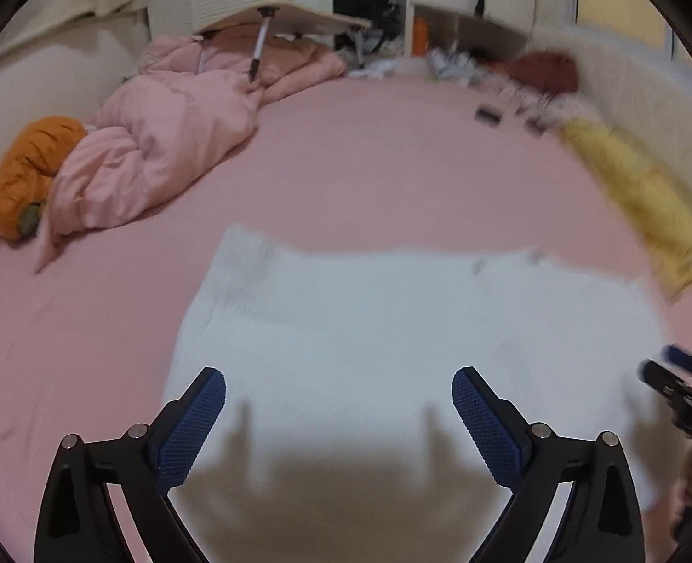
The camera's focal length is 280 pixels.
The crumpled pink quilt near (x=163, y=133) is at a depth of 13.2 inches.
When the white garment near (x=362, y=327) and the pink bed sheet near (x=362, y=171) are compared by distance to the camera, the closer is the white garment.
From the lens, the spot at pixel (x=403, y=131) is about 20.5 inches away.
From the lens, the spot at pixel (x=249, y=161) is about 17.3 inches away.
